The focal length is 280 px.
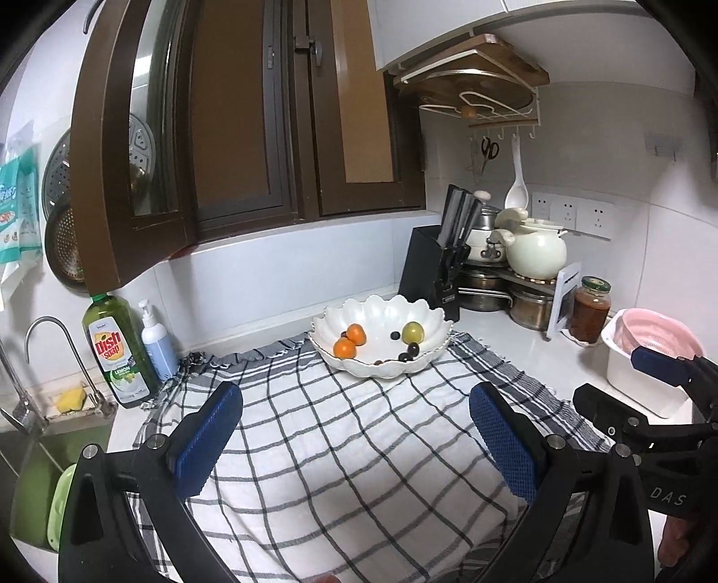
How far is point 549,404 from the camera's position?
34.9cm

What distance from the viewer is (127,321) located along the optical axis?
0.375 m

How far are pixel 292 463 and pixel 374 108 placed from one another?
2.792 ft

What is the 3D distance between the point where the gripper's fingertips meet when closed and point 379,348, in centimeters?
43.8

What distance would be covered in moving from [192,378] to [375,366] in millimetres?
375

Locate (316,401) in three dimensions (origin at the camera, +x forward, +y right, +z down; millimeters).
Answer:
(435, -66, 160)

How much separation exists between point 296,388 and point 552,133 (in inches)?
34.49

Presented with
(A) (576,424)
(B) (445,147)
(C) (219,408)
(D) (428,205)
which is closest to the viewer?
(C) (219,408)

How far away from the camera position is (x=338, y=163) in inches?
25.10

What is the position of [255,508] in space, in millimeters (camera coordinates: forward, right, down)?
(248, -120, 244)

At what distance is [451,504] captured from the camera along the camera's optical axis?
0.787 feet

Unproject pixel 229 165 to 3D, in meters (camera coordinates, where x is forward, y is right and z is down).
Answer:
(0.584, -0.323, -0.356)

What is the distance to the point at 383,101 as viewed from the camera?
650 millimetres

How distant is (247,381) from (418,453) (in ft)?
1.121

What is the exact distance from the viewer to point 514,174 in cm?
56.2

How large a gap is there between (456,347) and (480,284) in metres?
0.217

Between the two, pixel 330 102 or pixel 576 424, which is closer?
pixel 576 424

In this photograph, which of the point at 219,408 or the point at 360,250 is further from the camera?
the point at 360,250

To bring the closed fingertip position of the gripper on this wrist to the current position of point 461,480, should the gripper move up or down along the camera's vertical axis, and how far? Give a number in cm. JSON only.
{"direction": "down", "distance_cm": 18.0}

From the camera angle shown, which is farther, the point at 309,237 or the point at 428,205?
the point at 428,205

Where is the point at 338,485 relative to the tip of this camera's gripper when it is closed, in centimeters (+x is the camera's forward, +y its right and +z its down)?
(15.4, -2.1, 18.5)

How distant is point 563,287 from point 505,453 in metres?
0.559

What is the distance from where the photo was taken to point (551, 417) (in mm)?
326

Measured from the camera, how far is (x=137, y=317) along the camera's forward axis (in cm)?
43.5

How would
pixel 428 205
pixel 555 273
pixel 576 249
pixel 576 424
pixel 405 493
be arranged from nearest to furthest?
pixel 405 493 → pixel 576 424 → pixel 555 273 → pixel 576 249 → pixel 428 205

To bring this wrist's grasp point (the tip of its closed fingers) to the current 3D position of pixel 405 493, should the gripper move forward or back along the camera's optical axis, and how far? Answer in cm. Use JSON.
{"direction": "forward", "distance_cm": 13.5}

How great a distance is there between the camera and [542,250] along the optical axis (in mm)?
481
